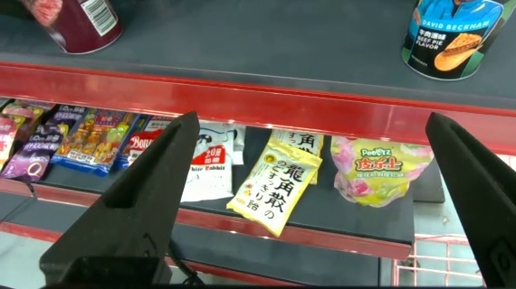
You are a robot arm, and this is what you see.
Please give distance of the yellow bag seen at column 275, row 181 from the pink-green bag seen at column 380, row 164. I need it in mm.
Roughly 238 mm in a straight line.
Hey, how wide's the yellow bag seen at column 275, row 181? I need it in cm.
Probably around 12.7 cm.
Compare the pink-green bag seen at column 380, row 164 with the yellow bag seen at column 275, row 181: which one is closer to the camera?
The nearer one is the pink-green bag.
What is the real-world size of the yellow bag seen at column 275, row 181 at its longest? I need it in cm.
Maybe 18.7 cm.
